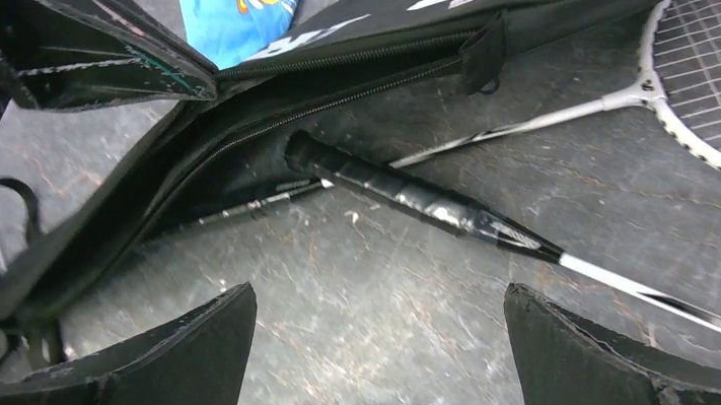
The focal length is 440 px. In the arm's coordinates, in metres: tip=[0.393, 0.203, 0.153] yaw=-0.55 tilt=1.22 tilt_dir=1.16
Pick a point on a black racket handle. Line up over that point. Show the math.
Black racket handle: at (435, 205)
Going straight down, the gripper lands at: (462, 333)
Error right in the picture ≈ -0.003 m
Error up in the picture ≈ 0.070 m
Picture right, in the arm's axes = (cos(yaw), sin(yaw)) = (cos(-0.55), sin(-0.55)) = (0.853, -0.523)
Picture up, in the arm's axes = (-sin(yaw), cos(yaw)) = (0.523, 0.853)
Move = error right · picture right + error up · picture up = -0.003 · (0.853, -0.523) + 0.070 · (0.523, 0.853) = (0.034, 0.061) m
Goal = tip + move = (0.393, 0.203) + (0.034, 0.061) = (0.427, 0.264) m
Length of the move = √(0.034² + 0.061²) = 0.070 m
Lined up already (within 0.02 m)? 0.070 ≥ 0.02, so no
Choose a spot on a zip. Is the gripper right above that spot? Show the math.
Zip: at (235, 73)
Going straight down, the gripper lands at: (462, 333)
Error right in the picture ≈ -0.080 m
Error up in the picture ≈ 0.117 m
Picture right, in the arm's axes = (cos(yaw), sin(yaw)) = (cos(-0.55), sin(-0.55)) = (0.853, -0.523)
Picture up, in the arm's axes = (-sin(yaw), cos(yaw)) = (0.523, 0.853)
Move = error right · picture right + error up · picture up = -0.080 · (0.853, -0.523) + 0.117 · (0.523, 0.853) = (-0.007, 0.142) m
Goal = tip + move = (0.393, 0.203) + (-0.007, 0.142) = (0.386, 0.345) m
Length of the move = √((-0.007)² + 0.142²) = 0.142 m
Lined up (within 0.02 m)? 0.142 ≥ 0.02, so no
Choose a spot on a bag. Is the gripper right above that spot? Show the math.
Bag: at (372, 46)
Going straight down, the gripper lands at: (462, 333)
Error right in the picture ≈ -0.007 m
Error up in the picture ≈ 0.113 m
Picture right, in the arm's axes = (cos(yaw), sin(yaw)) = (cos(-0.55), sin(-0.55)) = (0.853, -0.523)
Picture up, in the arm's axes = (-sin(yaw), cos(yaw)) = (0.523, 0.853)
Move = error right · picture right + error up · picture up = -0.007 · (0.853, -0.523) + 0.113 · (0.523, 0.853) = (0.053, 0.100) m
Goal = tip + move = (0.393, 0.203) + (0.053, 0.100) = (0.446, 0.303) m
Length of the move = √(0.053² + 0.100²) = 0.113 m
Lined up (within 0.02 m)? 0.113 ≥ 0.02, so no
